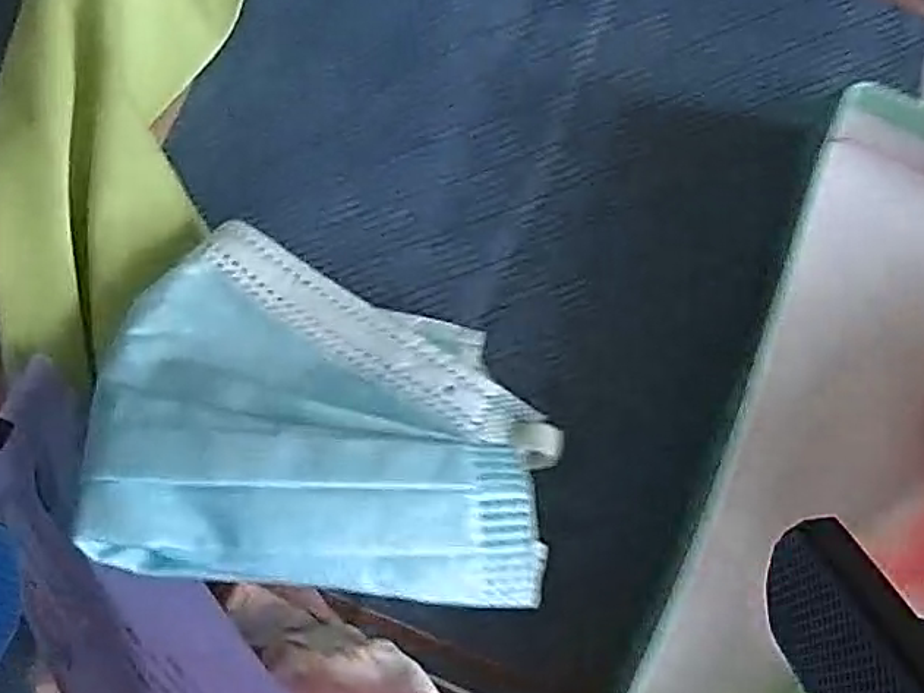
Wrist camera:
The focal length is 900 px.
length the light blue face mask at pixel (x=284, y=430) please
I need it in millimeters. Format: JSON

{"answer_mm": 97}

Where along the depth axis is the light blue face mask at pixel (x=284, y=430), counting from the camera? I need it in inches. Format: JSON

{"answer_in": 6.6}

